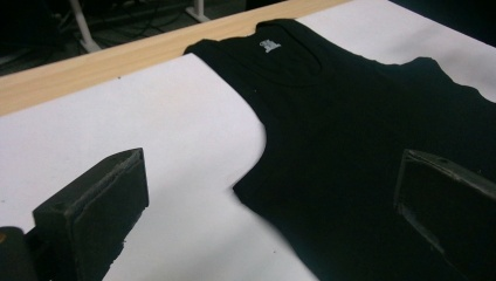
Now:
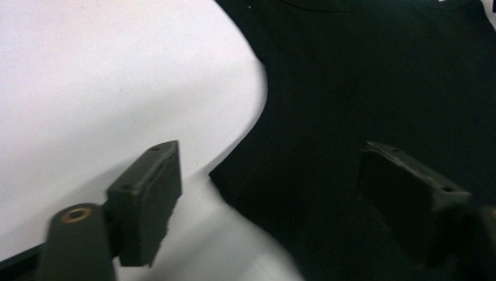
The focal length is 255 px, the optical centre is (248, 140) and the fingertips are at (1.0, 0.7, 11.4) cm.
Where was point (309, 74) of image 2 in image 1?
[293, 129]
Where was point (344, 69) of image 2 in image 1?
[318, 123]
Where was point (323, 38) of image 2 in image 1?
[304, 104]
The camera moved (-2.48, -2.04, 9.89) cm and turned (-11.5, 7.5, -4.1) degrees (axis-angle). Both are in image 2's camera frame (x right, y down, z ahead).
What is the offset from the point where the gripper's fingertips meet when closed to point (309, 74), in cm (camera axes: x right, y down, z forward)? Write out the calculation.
Match in image 1: (293, 129)
Lens distortion: small
Without the rotation = (293, 129) rotated by (11.5, -7.5, 4.1) degrees = (262, 79)
Shift in x = 262 - 309 = -47 px
Pixels from centre = 262 - 248 = 14 px
Depth = (focal length × move right - pixels from centre × move ahead) / shift = (255 × (-2.48) - 14 × 9.89) / (-47) = (-632.4 - 138.46) / (-47) = -770.86 / (-47) = 16.4 cm
Right of the camera = (x - centre x) × depth / focal length = (309 - 248) × 16.4 / 255 = 3.9 cm
Down from the camera = (y - centre y) × depth / focal length = (74 - 140) × 16.4 / 255 = -4.2 cm
Offset = (right, down, depth) - fingertips = (3.9, -4.2, 16.4) - (1.0, 0.7, 11.4) = (2.9, -4.9, 5.0) cm
If I closed now, would that point be between the fingertips? no
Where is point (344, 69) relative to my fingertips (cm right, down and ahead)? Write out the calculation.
Match in image 1: (318, 123)
Lens distortion: small
Without the rotation = (318, 123) rotated by (11.5, -7.5, 4.1) degrees = (288, 75)
Shift in x = 288 - 344 = -56 px
Pixels from centre = 288 - 248 = 40 px
Depth = (focal length × move right - pixels from centre × move ahead) / shift = (255 × (-2.48) - 40 × 9.89) / (-56) = (-632.4 - 395.6) / (-56) = -1028 / (-56) = 18.4 cm
Right of the camera = (x - centre x) × depth / focal length = (344 - 248) × 18.4 / 255 = 6.9 cm
Down from the camera = (y - centre y) × depth / focal length = (69 - 140) × 18.4 / 255 = -5.1 cm
Offset = (right, down, depth) - fingertips = (6.9, -5.1, 18.4) - (1.0, 0.7, 11.4) = (5.9, -5.8, 7.0) cm
If I closed now, would that point be between the fingertips? no
